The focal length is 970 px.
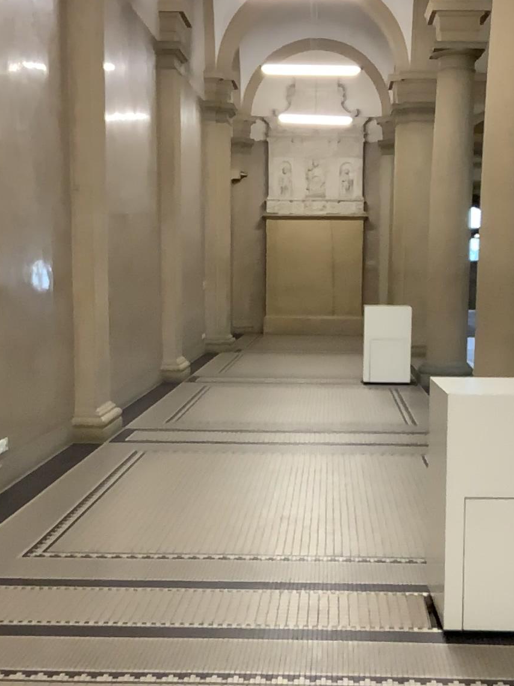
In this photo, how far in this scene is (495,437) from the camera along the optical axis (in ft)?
12.4

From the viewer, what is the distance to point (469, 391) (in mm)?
3818

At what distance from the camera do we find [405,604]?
4.20 meters

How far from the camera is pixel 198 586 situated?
445 centimetres

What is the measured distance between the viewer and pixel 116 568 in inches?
185

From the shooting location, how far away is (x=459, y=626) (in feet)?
12.7
